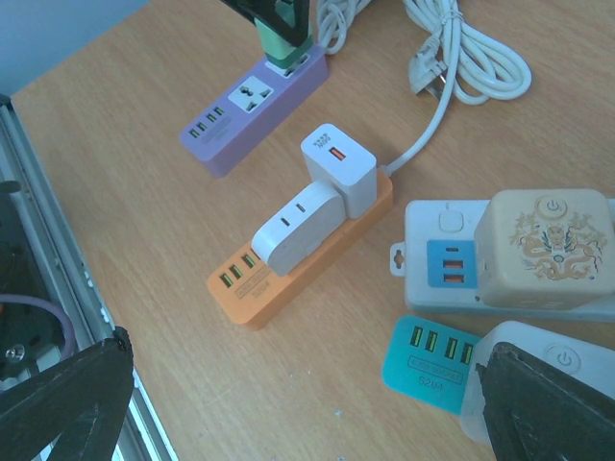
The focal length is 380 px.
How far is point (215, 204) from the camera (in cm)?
35.0
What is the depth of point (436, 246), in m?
0.261
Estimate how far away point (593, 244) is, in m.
0.186
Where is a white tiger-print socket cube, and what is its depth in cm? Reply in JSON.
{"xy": [545, 242], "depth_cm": 19.1}
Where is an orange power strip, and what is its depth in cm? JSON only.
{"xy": [248, 290], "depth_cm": 27.7}
